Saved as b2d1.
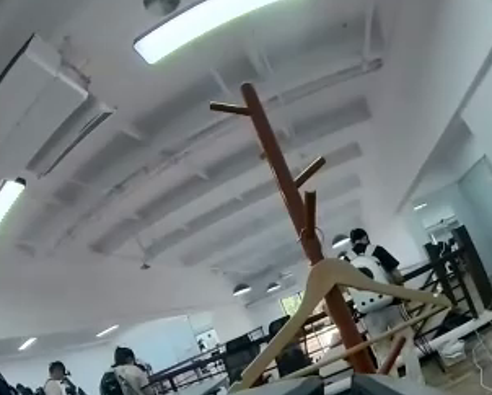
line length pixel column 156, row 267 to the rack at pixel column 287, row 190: 4.9 m
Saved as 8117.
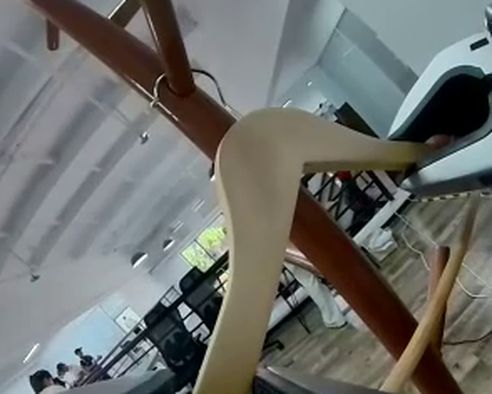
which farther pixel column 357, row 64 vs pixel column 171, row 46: pixel column 357, row 64
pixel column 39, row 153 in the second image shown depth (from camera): 2.5 m
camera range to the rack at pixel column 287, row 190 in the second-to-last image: 0.5 m
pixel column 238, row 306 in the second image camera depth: 0.1 m
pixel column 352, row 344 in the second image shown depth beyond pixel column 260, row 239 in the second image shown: 1.5 m
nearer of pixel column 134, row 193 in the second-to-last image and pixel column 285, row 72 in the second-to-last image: pixel column 285, row 72 in the second-to-last image
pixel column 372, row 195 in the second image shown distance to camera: 3.2 m
